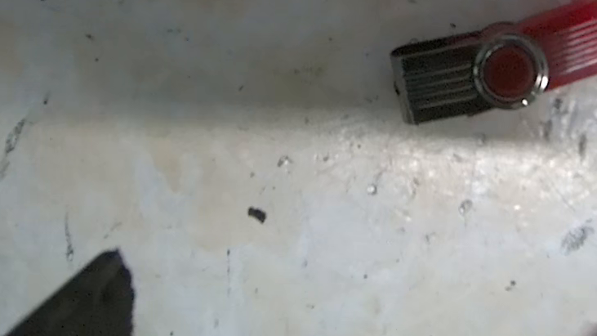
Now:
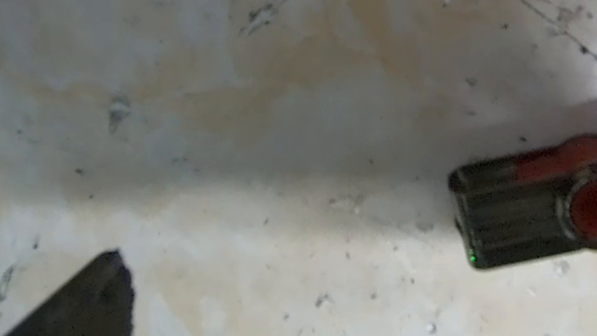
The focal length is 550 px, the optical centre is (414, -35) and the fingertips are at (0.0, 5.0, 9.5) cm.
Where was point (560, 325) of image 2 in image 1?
[479, 191]
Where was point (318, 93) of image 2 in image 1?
out of view
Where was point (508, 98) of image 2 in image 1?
out of view
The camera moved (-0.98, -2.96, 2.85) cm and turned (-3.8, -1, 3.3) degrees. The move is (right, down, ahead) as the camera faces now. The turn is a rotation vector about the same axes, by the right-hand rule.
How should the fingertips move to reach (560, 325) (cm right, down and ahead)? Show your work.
Same point in image 1: (479, 191)
Lens distortion: small
Without the rotation = (479, 191) rotated by (3.8, 1, -3.3) degrees = (499, 146)
Disparity in y = 146 - 325 = -179 px
Pixels from centre = 146 - (-35) = 181 px
Depth = (focal length × move down - pixels from centre × move ahead) / disparity = (550 × (-2.96) - 181 × 2.85) / (-179) = (-1628 - 515.85) / (-179) = -2143.85 / (-179) = 12.0 cm
Right of the camera ≈ 3.2 cm
Down from the camera ≈ 7.4 cm
From the fingertips = (right, down, depth) - fingertips = (3.2, 7.4, 12.0) - (0.0, 5.0, 9.5) = (3.2, 2.4, 2.5) cm
Between the fingers? no
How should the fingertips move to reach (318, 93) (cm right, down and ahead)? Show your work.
Same point in image 1: out of view, so can't triangulate
Depth ≈ 11.6 cm
Right of the camera ≈ -2.0 cm
Down from the camera ≈ 2.5 cm
From the fingertips = (right, down, depth) - fingertips = (-2.0, 2.5, 11.6) - (0.0, 5.0, 9.5) = (-2.0, -2.5, 2.1) cm
Between the fingers? no
